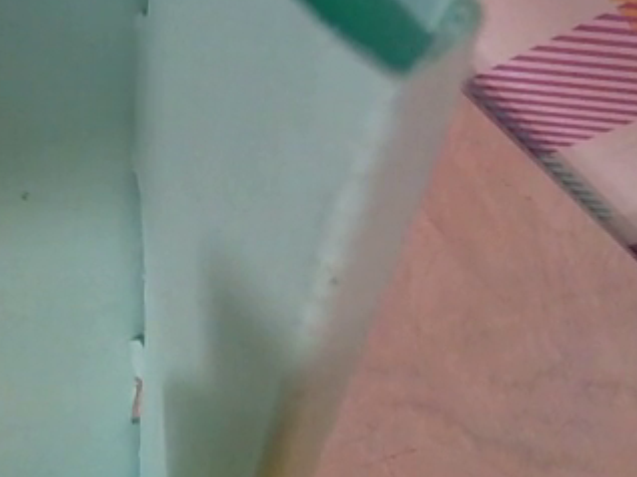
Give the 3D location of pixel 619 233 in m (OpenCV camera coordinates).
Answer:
(0.216, -0.003, 0.601)

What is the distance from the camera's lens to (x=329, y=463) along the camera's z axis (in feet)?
1.020

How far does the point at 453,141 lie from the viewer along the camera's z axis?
441 millimetres

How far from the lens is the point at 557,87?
488 mm

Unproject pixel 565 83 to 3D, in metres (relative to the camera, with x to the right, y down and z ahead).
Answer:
(0.143, -0.091, 0.485)

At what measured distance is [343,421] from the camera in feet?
1.057

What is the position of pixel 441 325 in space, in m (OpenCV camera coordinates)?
(0.058, 0.042, 0.389)

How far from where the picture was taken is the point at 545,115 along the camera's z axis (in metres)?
0.510

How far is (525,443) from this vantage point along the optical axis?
41.7 centimetres

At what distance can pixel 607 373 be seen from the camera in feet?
1.647

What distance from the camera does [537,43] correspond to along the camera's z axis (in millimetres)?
462

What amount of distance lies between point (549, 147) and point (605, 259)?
82mm

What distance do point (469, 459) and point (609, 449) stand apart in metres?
0.142

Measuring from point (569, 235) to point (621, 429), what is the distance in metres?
0.121

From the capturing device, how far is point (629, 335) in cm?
53.9
